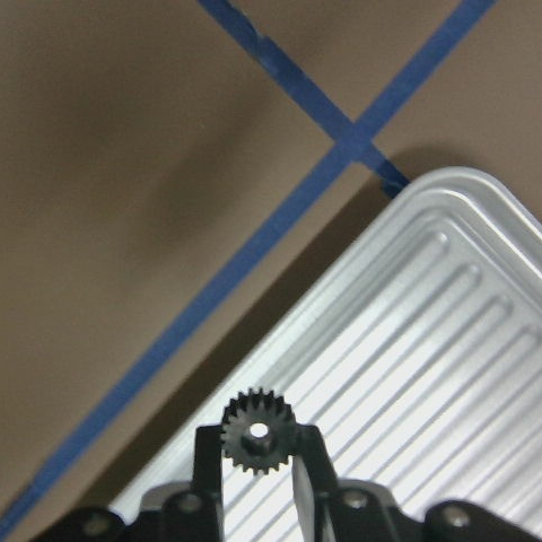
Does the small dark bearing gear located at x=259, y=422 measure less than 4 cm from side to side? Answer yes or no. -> yes
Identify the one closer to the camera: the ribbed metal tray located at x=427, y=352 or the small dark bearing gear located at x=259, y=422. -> the small dark bearing gear
